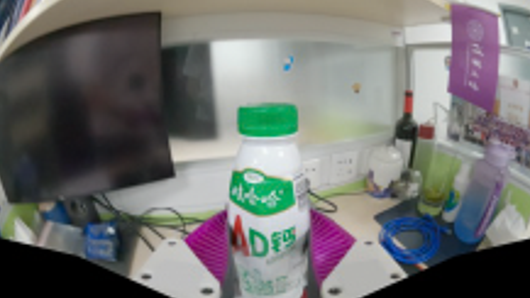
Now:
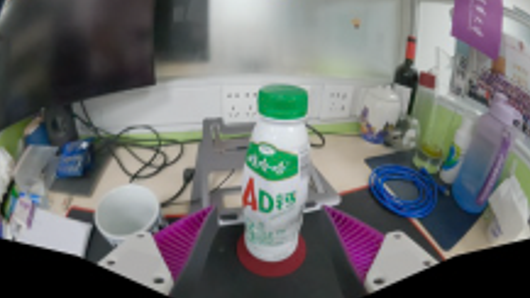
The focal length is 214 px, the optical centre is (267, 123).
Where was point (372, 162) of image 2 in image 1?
[381, 218]
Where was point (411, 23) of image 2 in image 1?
[407, 76]
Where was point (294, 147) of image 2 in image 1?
moved
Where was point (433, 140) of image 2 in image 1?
[434, 186]
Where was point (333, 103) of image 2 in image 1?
[340, 169]
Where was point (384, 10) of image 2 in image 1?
[381, 68]
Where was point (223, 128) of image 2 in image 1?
hidden
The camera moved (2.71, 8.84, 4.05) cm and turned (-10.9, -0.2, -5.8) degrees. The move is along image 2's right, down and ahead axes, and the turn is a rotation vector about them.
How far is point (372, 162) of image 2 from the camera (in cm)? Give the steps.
Match in image 1: (381, 218)
Lens distortion: too large to triangulate
Depth ≈ 42.9 cm
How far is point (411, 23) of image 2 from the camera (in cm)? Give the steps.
Match in image 1: (407, 76)
Lens distortion: too large to triangulate
Depth ≈ 46.2 cm
